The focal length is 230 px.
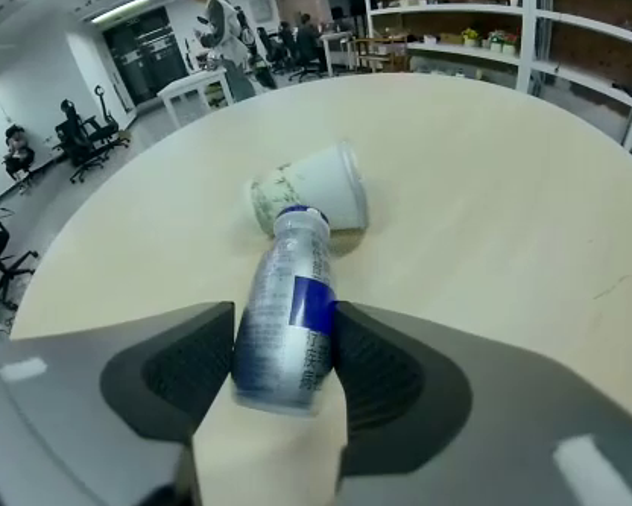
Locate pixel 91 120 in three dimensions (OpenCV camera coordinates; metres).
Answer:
(-3.541, -1.869, 2.203)

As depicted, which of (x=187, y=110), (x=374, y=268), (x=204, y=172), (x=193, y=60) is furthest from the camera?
(x=187, y=110)

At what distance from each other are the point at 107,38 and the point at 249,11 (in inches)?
141.18

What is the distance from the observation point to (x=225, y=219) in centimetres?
24.4

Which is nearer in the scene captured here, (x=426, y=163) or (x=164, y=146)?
(x=426, y=163)

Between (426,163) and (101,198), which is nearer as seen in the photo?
(426,163)

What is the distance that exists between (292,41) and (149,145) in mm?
2957

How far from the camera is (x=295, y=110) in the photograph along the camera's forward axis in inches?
16.80

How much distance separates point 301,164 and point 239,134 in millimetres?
306

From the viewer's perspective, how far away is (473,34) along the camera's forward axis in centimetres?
138.1

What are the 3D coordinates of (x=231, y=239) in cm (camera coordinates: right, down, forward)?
(-8.5, -1.2, 22.5)

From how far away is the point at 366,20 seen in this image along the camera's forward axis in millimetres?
2301

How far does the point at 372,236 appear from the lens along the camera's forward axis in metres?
0.204

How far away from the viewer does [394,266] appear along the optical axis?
18.2 cm

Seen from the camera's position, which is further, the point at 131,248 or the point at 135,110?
the point at 135,110

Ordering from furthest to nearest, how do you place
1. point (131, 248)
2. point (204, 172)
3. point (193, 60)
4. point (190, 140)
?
1. point (193, 60)
2. point (190, 140)
3. point (204, 172)
4. point (131, 248)

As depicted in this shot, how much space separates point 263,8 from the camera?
3.398 metres

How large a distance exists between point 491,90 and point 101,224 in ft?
2.686

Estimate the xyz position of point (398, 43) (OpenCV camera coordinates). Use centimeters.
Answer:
(105.7, -232.7, 189.8)

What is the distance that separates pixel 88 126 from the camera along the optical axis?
2.379 m

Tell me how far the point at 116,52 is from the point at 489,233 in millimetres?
6942

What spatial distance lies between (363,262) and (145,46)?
6.556 m

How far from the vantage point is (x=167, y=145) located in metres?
0.426
